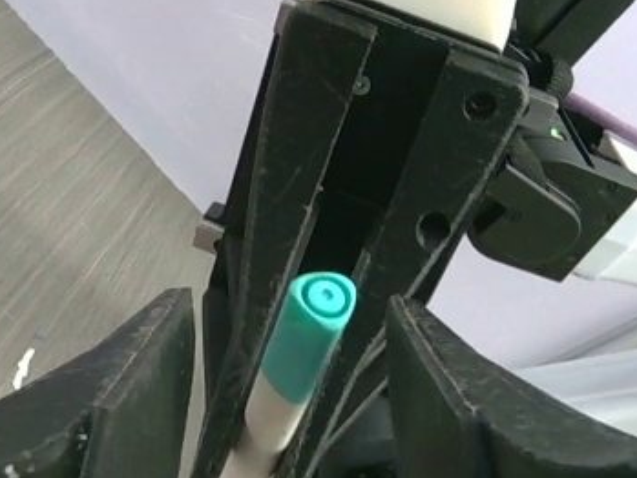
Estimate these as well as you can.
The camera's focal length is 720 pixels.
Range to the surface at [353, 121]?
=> 7.6 inches
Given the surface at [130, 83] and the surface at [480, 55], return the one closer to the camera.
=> The surface at [480, 55]
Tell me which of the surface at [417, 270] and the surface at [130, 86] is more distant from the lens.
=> The surface at [130, 86]
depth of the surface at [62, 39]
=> 25.1 inches
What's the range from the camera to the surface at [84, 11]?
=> 25.6 inches
